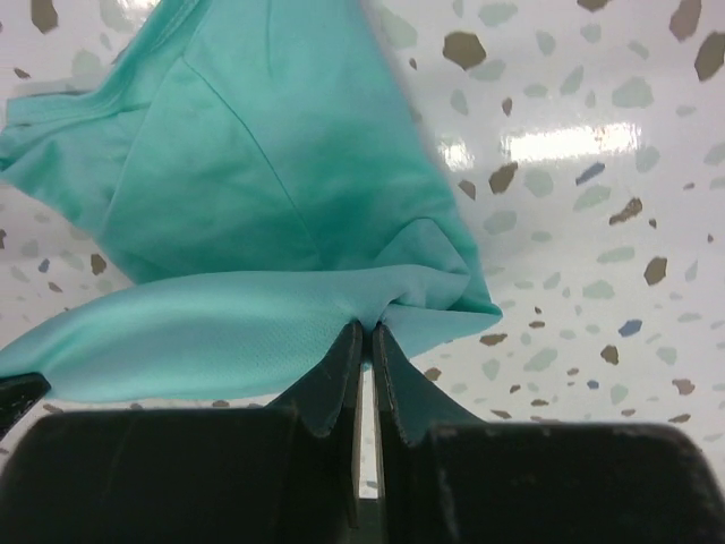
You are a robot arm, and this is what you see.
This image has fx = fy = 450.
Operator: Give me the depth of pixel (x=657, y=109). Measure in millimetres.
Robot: The camera is 220 millimetres from pixel (x=657, y=109).
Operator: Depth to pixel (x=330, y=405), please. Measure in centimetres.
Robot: Close to 8.0 centimetres.
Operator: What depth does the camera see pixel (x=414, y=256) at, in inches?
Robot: Estimated at 9.9 inches.
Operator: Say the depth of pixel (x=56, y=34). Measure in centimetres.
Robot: Roughly 23.5 centimetres from the viewpoint.
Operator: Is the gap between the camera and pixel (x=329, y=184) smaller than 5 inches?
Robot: No
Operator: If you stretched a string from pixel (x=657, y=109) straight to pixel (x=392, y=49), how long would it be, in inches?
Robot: Close to 5.3 inches.
